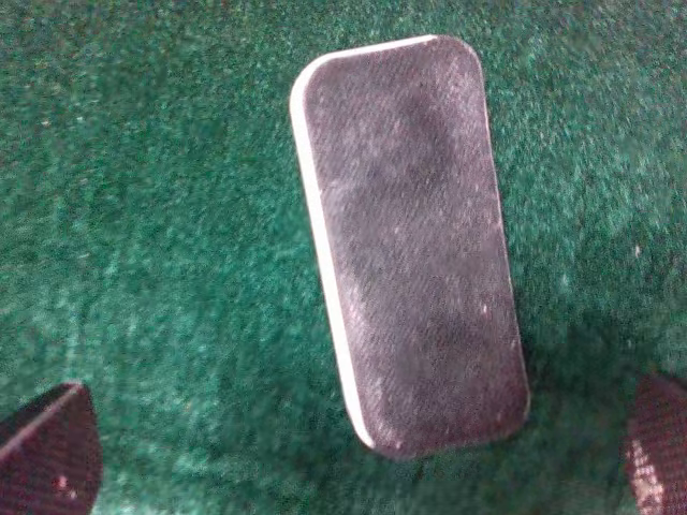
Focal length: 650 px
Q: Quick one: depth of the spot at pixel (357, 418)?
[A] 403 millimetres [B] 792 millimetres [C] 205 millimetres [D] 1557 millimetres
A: [C]
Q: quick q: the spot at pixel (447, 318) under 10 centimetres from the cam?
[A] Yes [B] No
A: [B]
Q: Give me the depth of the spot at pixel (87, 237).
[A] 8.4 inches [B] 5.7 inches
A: [A]
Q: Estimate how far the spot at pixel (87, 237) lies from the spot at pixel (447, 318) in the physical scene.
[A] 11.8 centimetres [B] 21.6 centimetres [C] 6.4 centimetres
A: [A]
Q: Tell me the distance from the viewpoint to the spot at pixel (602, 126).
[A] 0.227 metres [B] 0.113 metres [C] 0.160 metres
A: [A]
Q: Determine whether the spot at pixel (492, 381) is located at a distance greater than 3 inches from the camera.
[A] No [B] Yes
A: [B]
